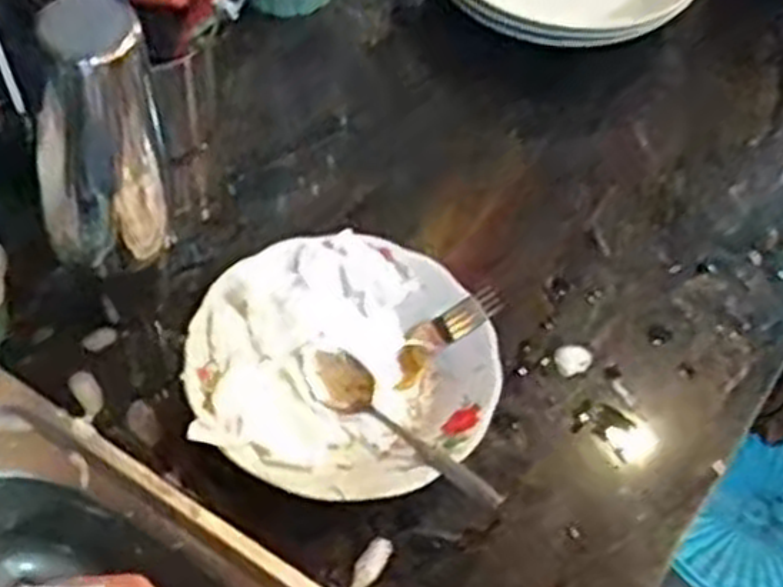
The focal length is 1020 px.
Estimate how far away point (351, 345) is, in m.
0.683
